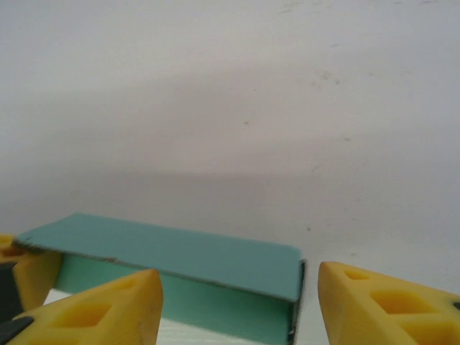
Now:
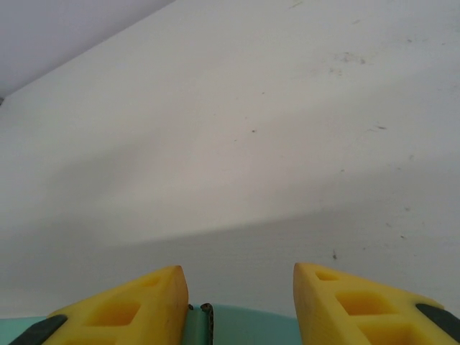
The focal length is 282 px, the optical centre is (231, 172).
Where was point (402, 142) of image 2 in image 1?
[359, 152]
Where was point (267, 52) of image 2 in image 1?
[259, 52]
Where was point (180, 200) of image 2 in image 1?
[178, 175]
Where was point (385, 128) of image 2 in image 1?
[349, 140]
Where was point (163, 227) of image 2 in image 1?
[163, 197]
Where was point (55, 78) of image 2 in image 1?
out of view
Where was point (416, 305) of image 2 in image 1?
on the gripper
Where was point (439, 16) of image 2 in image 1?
[392, 60]
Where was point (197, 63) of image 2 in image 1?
[188, 43]
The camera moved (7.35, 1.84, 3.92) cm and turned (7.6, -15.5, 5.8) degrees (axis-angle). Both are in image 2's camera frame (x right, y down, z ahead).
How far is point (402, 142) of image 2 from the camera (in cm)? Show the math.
Match in image 1: (359, 152)
Lens distortion: small
Corrected for the turn = (359, 152) rotated by (-7.6, 15.5, -5.8) degrees = (465, 170)
Parallax in x = 465 - 402 = 63 px
Pixels from centre = 465 - 231 = 234 px
Depth = (focal length × move right - pixels from centre × move ahead) / parallax = (282 × 7.35 - 234 × 3.92) / 63 = (2072.7 - 917.28) / 63 = 1155.42 / 63 = 18.3 cm
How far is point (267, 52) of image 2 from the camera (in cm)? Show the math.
Match in image 1: (259, 52)
Lens distortion: small
Corrected for the turn = (259, 52) rotated by (-7.6, 15.5, -5.8) degrees = (326, 82)
Parallax in x = 326 - 267 = 59 px
Pixels from centre = 326 - 231 = 95 px
Depth = (focal length × move right - pixels from centre × move ahead) / parallax = (282 × 7.35 - 95 × 3.92) / 59 = (2072.7 - 372.4) / 59 = 1700.3 / 59 = 28.8 cm
